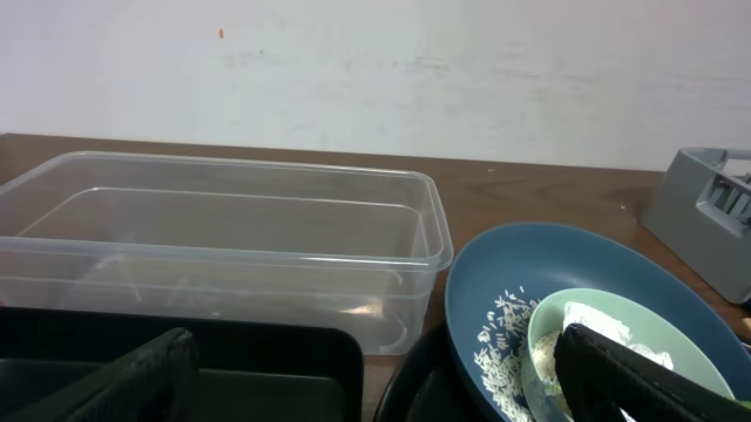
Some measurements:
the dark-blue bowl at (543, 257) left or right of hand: Right.
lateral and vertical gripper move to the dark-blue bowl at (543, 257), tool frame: 14.5 cm right, 11.1 cm down.
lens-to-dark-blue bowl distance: 33.4 cm.
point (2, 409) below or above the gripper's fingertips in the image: Below.
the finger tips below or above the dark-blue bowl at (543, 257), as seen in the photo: Below.
